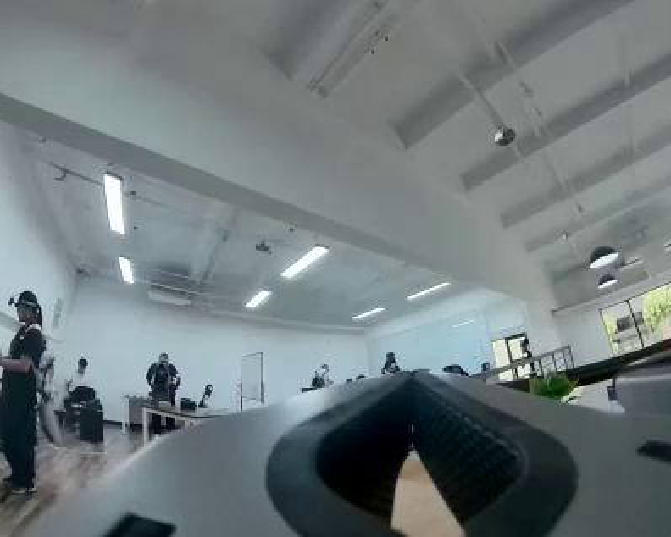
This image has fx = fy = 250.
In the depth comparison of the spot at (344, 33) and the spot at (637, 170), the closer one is the spot at (344, 33).
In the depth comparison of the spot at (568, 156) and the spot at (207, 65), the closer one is the spot at (207, 65).
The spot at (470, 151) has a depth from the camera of 2.92 m.
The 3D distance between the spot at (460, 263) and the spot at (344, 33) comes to 2.56 m.
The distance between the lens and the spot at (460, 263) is 2.69 m.
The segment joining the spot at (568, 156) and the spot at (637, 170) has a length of 1.72 m.
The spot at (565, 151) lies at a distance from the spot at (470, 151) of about 1.57 m.
